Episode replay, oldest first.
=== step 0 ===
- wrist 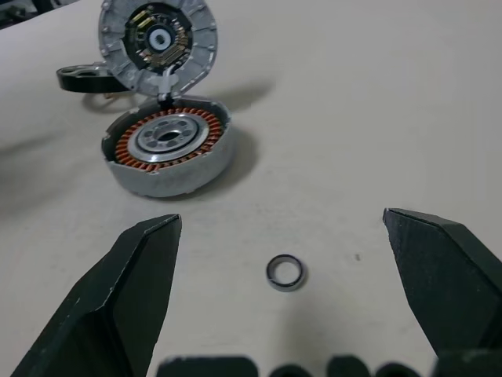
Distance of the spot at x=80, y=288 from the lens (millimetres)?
The spot at x=80, y=288 sits about 62mm away.
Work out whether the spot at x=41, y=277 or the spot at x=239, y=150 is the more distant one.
The spot at x=239, y=150 is farther.
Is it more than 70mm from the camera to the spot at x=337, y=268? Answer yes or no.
yes
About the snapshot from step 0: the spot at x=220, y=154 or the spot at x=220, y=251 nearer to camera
That's the spot at x=220, y=251.
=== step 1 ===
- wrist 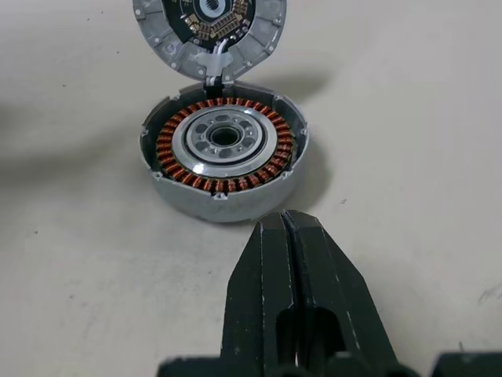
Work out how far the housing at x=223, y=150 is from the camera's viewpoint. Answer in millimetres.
Close to 168mm.
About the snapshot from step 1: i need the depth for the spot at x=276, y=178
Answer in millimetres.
About 158mm from the camera.
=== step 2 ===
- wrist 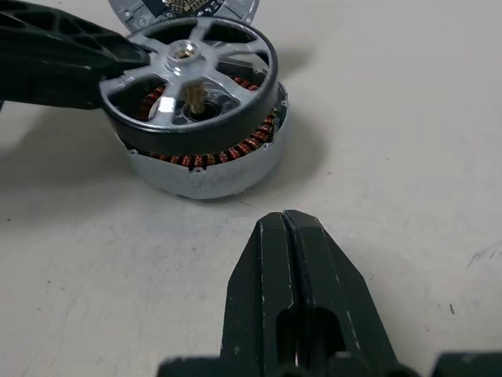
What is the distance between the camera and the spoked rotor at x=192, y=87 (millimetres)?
Estimated at 130mm.
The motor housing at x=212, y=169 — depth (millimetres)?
Somewhere near 136mm.
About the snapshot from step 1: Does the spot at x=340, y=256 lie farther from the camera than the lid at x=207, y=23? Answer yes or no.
no
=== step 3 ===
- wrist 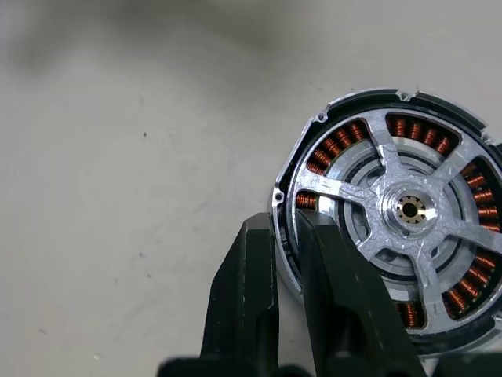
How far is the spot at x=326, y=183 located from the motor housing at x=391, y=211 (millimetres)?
Straight line: 25mm.
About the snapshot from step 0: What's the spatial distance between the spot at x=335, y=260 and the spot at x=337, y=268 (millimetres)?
Somewhere around 5mm.
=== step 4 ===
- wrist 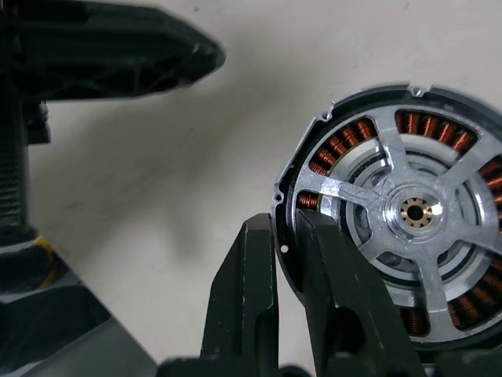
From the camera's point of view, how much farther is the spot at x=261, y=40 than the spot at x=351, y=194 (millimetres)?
The spot at x=261, y=40 is 68mm farther back.
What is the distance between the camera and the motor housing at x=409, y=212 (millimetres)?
93mm.
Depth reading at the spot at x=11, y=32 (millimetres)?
It's about 84mm away.
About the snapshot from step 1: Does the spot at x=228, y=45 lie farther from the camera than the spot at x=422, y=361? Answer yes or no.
yes
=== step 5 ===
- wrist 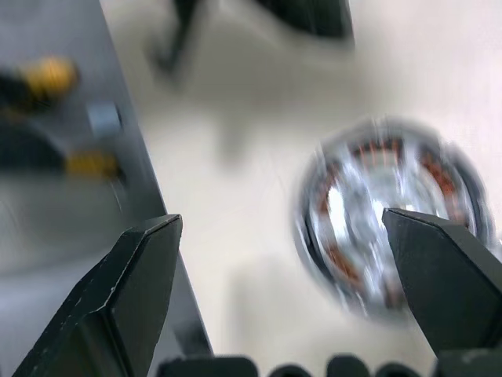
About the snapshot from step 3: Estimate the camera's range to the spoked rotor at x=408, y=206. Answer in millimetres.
That's 109mm.
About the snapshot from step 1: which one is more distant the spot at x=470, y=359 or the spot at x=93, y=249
The spot at x=93, y=249 is further away.
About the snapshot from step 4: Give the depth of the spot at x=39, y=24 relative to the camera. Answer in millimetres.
Approximately 85mm.
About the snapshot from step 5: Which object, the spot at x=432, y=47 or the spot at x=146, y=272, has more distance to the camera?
I'd go with the spot at x=432, y=47.
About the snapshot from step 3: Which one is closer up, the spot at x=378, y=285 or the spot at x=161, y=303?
The spot at x=378, y=285 sits closer.
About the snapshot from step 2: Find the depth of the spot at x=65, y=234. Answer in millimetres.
Depth: 148mm.
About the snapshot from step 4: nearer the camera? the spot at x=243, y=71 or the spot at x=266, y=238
The spot at x=266, y=238 is closest.
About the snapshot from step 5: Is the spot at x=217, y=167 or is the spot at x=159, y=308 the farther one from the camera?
That's the spot at x=217, y=167.
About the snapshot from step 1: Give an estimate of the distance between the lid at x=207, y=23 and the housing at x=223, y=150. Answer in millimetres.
That's roughly 83mm.
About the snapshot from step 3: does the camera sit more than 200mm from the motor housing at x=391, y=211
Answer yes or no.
no
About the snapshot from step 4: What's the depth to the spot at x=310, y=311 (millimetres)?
Looks like 78mm.
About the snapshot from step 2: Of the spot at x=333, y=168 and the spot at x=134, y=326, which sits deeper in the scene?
The spot at x=333, y=168 is further away.
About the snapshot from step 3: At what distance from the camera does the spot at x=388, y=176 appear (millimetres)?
Approximately 110mm.
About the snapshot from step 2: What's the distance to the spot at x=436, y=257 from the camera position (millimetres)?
That's 138mm.
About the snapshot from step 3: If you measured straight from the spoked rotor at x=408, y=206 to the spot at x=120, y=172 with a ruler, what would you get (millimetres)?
About 106mm apart.
